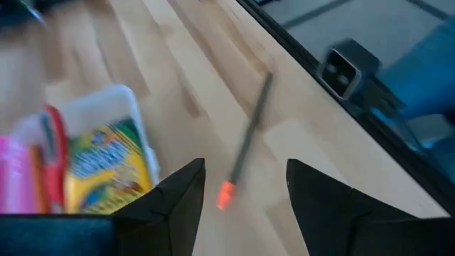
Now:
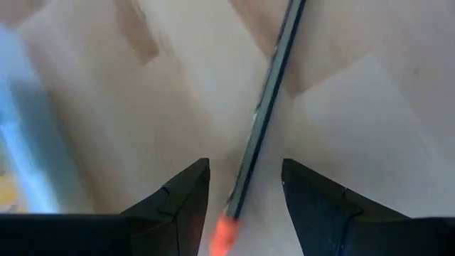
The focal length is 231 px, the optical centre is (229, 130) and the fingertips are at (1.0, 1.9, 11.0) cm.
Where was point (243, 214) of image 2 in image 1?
[238, 181]
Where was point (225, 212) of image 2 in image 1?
[229, 179]
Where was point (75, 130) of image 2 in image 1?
[156, 144]
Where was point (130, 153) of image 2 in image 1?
[181, 154]
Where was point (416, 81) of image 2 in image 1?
[313, 129]
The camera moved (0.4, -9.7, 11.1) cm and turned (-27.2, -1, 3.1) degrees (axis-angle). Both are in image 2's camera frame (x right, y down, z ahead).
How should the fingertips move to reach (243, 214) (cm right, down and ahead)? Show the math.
Match in image 1: (238, 181)
Lens distortion: small
Without the rotation = (238, 181) rotated by (27.2, 1, -3.1) degrees = (242, 69)
Disparity in y = 69 - 214 = -145 px
Pixels from centre = 69 - 130 = -61 px
Depth = (focal length × move down - pixels from centre × move ahead) / disparity = (231 × (-9.7) - (-61) × 11.1) / (-145) = (-2240.7 - (-677.1)) / (-145) = -1563.6 / (-145) = 10.8 cm
Right of the camera = (x - centre x) × depth / focal length = (243 - 229) × 10.8 / 231 = 0.7 cm
Down from the camera = (y - centre y) × depth / focal length = (214 - 130) × 10.8 / 231 = 3.9 cm
Offset = (right, down, depth) - fingertips = (0.7, 3.9, 10.8) - (1.0, 1.9, 11.0) = (-0.3, 2.0, -0.2) cm
Would the fingertips close on that exact spot? no
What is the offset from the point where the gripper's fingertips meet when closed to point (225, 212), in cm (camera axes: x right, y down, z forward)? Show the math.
Match in image 1: (229, 179)
Lens distortion: small
Without the rotation = (229, 179) rotated by (27.2, 1, -3.1) degrees = (233, 67)
Disparity in y = 67 - 212 = -145 px
Pixels from centre = 67 - 130 = -63 px
Depth = (focal length × move down - pixels from centre × move ahead) / disparity = (231 × (-9.7) - (-63) × 11.1) / (-145) = (-2240.7 - (-699.3)) / (-145) = -1541.4 / (-145) = 10.6 cm
Right of the camera = (x - centre x) × depth / focal length = (225 - 229) × 10.6 / 231 = -0.2 cm
Down from the camera = (y - centre y) × depth / focal length = (212 - 130) × 10.6 / 231 = 3.8 cm
Offset = (right, down, depth) - fingertips = (-0.2, 3.8, 10.6) - (1.0, 1.9, 11.0) = (-1.2, 1.9, -0.4) cm
Would the fingertips close on that exact spot? maybe
